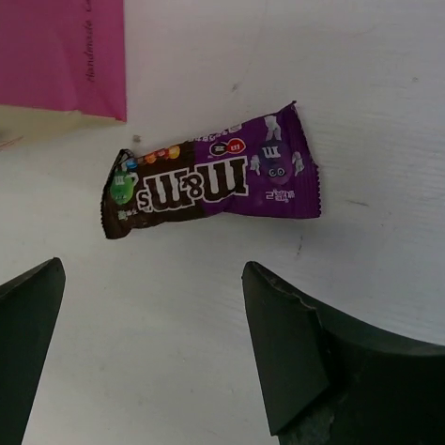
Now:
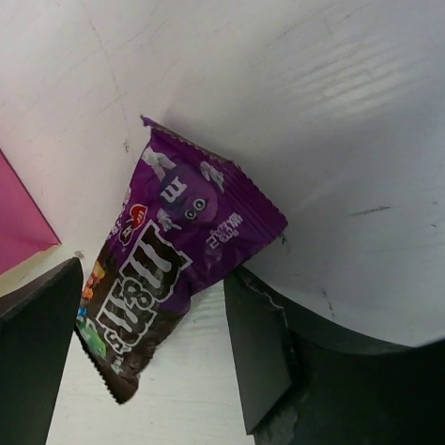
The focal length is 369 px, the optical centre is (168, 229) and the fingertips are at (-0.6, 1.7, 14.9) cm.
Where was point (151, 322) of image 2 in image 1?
[185, 207]
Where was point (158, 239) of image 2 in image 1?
[242, 169]
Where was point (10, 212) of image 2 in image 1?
[106, 77]
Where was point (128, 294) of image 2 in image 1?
[188, 181]
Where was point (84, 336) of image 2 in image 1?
[117, 180]
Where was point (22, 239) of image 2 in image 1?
[105, 102]
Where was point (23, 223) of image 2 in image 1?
[111, 91]
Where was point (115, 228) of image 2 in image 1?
[206, 138]
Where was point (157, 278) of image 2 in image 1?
[218, 187]
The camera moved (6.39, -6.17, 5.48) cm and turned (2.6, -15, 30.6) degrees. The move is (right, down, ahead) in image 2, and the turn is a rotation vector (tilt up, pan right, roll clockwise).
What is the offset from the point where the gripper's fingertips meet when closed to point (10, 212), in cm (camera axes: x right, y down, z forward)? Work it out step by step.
Same point in image 1: (106, 77)
Lens distortion: small
Without the rotation = (106, 77) rotated by (-2.6, 15, -30.6) degrees = (138, 126)
Disparity in x = 138 - 10 = 128 px
Pixels from centre = 138 - 168 = -30 px
Depth = (focal length * move right - pixels from centre * move ahead) / disparity = (369 * 6.39 - (-30) * 5.48) / 128 = (2357.91 - (-164.4)) / 128 = 2522.31 / 128 = 19.7 cm
Right of the camera = (x - centre x) * depth / focal length = (10 - 168) * 19.7 / 369 = -8.4 cm
Down from the camera = (y - centre y) * depth / focal length = (212 - 229) * 19.7 / 369 = -0.9 cm
From the fingertips = (right, down, depth) - fingertips = (-8.4, -0.9, 19.7) - (-0.6, 1.7, 14.9) = (-7.8, -2.6, 4.8) cm
Between the fingers? no
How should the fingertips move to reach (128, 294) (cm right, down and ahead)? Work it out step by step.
Same point in image 1: (188, 181)
Lens distortion: small
Without the rotation = (188, 181) rotated by (-2.6, 15, -30.6) degrees = (259, 166)
Disparity in x = 259 - 128 = 131 px
Pixels from centre = 259 - 168 = 91 px
Depth = (focal length * move right - pixels from centre * move ahead) / disparity = (369 * 6.39 - 91 * 5.48) / 131 = (2357.91 - 498.68) / 131 = 1859.23 / 131 = 14.2 cm
Right of the camera = (x - centre x) * depth / focal length = (128 - 168) * 14.2 / 369 = -1.5 cm
Down from the camera = (y - centre y) * depth / focal length = (294 - 229) * 14.2 / 369 = 2.5 cm
From the fingertips = (right, down, depth) - fingertips = (-1.5, 2.5, 14.2) - (-0.6, 1.7, 14.9) = (-0.9, 0.8, -0.7) cm
Between the fingers? yes
